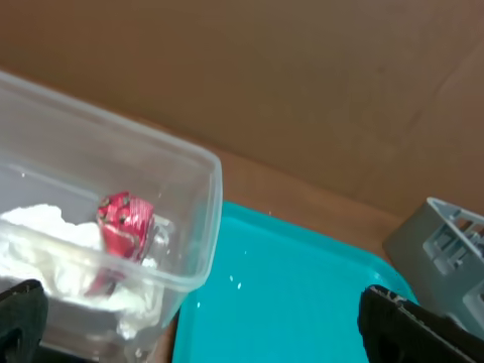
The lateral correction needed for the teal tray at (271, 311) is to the right.
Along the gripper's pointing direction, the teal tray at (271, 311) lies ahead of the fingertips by 17.1 cm.
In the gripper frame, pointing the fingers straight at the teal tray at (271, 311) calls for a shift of 6.9 cm to the right and 19.2 cm down.
